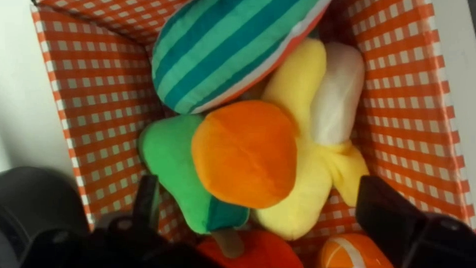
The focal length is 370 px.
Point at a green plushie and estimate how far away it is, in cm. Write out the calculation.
Pixel: (176, 169)
Endpoints: (163, 119), (217, 230)
Span in the image = √((217 - 163)² + (230 - 119)²) = 123 px
Real span ≈ 7.4 cm
Distance from the camera = focal length · real span / span in the image = 370 · 7.4 / 123 = 22.3 cm
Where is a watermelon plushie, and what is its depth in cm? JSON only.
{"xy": [244, 34], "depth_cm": 15.1}
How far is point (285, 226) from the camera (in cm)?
22.4
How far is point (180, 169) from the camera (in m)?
0.214
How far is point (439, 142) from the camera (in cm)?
15.7
